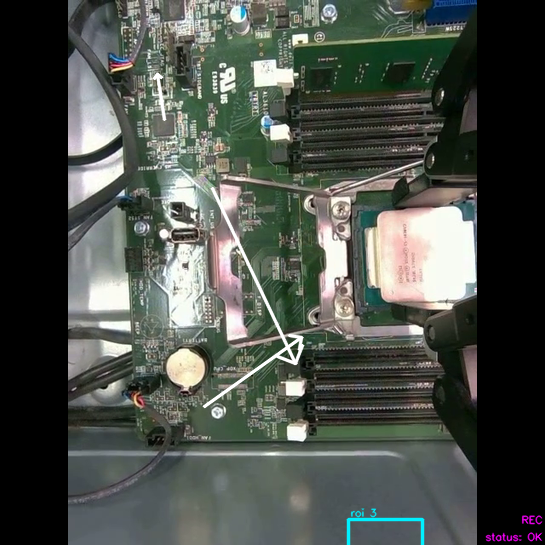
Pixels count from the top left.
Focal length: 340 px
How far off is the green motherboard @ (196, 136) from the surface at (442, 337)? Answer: ~144 mm
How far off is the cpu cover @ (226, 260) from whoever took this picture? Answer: I'd say 169 mm.
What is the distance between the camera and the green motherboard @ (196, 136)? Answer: It's roughly 170 mm from the lens.
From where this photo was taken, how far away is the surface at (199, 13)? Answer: Somewhere near 169 mm.
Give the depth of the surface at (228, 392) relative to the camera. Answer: Close to 171 mm.
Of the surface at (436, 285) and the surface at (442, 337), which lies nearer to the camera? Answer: The surface at (442, 337) is closer to the camera.
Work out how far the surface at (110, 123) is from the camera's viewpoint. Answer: 186 mm from the camera.
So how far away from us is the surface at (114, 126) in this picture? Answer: Approximately 186 mm.
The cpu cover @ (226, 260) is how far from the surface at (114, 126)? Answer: ~101 mm
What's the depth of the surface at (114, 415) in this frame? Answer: The camera is 190 mm from the surface at (114, 415).
